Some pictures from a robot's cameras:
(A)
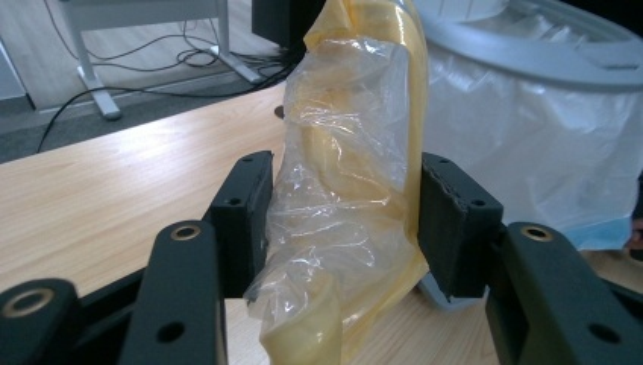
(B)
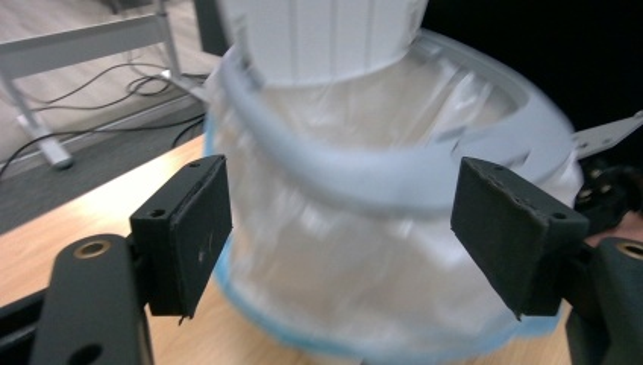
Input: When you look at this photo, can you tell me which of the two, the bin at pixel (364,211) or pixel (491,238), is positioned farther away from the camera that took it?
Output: bin at pixel (364,211)
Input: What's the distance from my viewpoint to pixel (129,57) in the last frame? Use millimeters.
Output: 2142
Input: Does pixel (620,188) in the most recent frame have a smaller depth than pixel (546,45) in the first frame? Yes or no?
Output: No.
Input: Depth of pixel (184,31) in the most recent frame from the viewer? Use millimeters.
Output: 2562
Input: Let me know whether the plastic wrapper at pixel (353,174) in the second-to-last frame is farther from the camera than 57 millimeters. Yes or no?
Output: Yes.
